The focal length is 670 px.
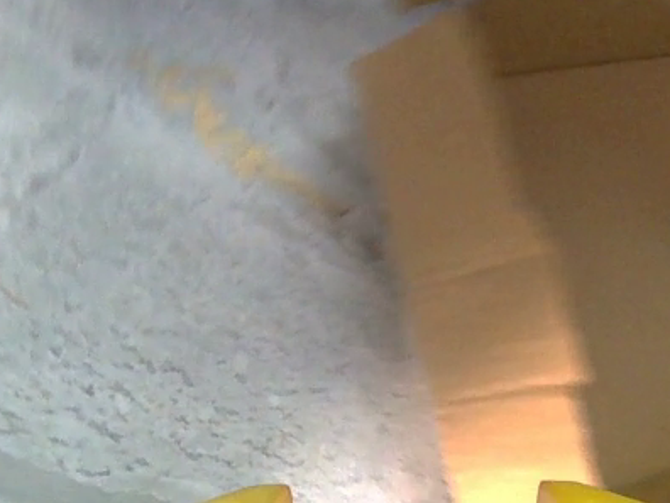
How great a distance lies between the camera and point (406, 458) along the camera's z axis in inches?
7.27

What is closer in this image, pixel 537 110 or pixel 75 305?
pixel 75 305

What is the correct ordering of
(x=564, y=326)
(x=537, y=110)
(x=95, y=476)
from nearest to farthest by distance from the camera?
(x=564, y=326) → (x=95, y=476) → (x=537, y=110)

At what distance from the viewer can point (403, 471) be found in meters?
0.184

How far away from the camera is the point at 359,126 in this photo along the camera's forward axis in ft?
0.644

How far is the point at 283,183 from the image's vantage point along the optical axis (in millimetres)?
189

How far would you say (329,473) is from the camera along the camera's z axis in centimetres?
18.0

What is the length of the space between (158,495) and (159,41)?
12.0 centimetres

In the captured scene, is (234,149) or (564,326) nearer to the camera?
(564,326)

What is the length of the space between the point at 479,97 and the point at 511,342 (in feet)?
0.180

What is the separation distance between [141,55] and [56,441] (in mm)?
102

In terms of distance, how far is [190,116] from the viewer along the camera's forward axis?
18.7 cm

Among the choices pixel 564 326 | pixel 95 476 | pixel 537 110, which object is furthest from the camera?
pixel 537 110

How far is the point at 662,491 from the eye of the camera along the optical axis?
7.58 inches

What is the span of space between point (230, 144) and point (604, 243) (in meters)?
0.120

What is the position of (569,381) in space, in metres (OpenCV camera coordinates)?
(0.049, 0.027, 0.133)

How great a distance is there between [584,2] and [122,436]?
0.163m

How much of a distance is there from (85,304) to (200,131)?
55mm

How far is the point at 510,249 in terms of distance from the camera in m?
0.141

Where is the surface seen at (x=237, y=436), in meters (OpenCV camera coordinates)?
(-0.025, 0.049, 0.176)

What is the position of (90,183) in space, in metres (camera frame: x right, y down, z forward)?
(-0.063, -0.017, 0.179)

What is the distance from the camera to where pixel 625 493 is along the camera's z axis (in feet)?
0.640

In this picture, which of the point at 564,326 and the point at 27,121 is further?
the point at 27,121
